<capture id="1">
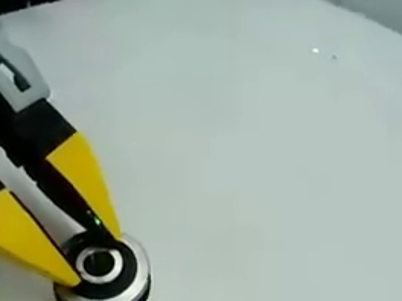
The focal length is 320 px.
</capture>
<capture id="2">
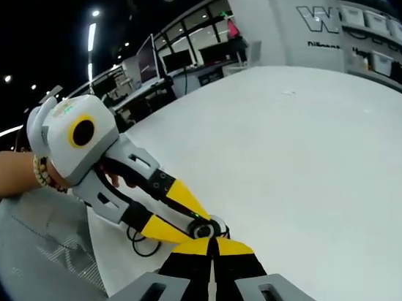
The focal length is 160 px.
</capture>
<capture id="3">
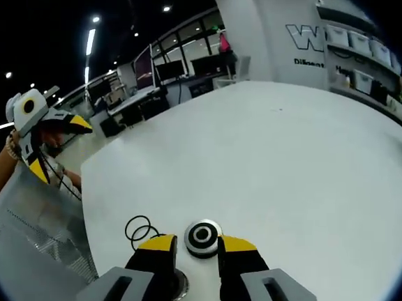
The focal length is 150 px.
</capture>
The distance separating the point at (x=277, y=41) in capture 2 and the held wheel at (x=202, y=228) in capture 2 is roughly 214.8 centimeters.
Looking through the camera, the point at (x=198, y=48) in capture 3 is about 287.9 centimeters away.
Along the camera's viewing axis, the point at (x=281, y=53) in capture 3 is 143.8 centimeters out.
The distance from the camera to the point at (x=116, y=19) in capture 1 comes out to 44.9 centimeters.
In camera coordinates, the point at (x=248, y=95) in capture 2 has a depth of 43.6 centimeters.
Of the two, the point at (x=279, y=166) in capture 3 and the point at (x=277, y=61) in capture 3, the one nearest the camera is the point at (x=279, y=166) in capture 3.
